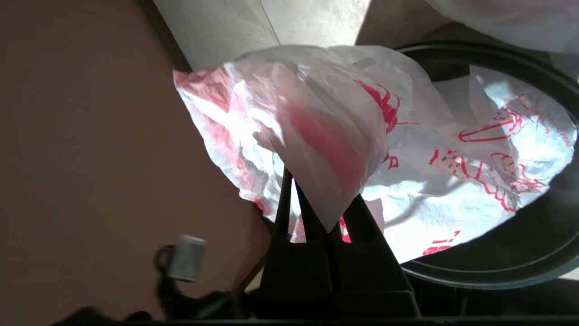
- I'm trying to tell which is farther from the camera, the spot at pixel (x=407, y=38) or the spot at pixel (x=102, y=69).
- The spot at pixel (x=102, y=69).
- Looking at this photo, is the spot at pixel (x=121, y=107) farther from the camera than the spot at pixel (x=31, y=67)?
- Yep.
- The spot at pixel (x=102, y=69) to the spot at pixel (x=177, y=213), how far? Round it.
- 15 inches.
- Find which of the spot at pixel (x=177, y=213) and the spot at pixel (x=27, y=293) lies farther from the camera.
- The spot at pixel (x=177, y=213).
